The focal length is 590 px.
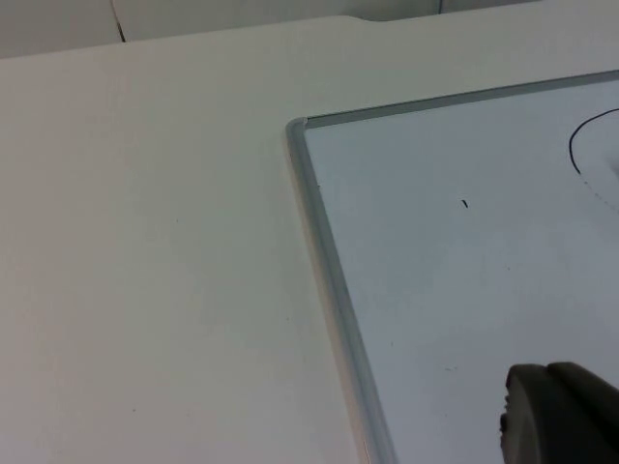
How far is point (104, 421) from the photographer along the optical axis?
15.78 inches

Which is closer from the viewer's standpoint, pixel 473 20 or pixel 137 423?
pixel 137 423

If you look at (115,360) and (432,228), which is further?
(432,228)

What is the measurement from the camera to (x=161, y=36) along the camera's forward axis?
0.712 metres

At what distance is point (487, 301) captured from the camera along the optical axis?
45.2 centimetres

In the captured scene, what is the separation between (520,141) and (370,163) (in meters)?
0.145

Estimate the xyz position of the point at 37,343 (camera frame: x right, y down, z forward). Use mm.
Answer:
(-203, 74, 441)

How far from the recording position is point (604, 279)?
46.1cm

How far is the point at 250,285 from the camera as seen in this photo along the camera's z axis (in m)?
0.470

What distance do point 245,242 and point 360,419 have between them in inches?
7.09

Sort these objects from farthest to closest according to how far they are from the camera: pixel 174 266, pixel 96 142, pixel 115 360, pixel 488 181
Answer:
pixel 96 142 > pixel 488 181 > pixel 174 266 > pixel 115 360

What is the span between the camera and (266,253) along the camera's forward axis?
490 millimetres

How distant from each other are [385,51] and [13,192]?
416 millimetres

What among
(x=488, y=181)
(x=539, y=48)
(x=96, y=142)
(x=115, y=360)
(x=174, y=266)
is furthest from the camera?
(x=539, y=48)

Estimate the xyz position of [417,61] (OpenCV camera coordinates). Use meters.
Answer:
(0.115, -0.202, 0.664)

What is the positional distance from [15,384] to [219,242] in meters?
0.182

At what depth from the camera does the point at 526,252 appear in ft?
1.575

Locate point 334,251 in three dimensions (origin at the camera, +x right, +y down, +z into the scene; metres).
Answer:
(0.017, 0.008, 0.487)

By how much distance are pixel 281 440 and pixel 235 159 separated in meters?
0.280

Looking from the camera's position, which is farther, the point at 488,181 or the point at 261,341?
the point at 488,181

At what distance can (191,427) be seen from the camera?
1.300ft

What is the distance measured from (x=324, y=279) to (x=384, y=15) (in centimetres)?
44.3

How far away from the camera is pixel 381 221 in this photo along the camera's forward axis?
507 mm
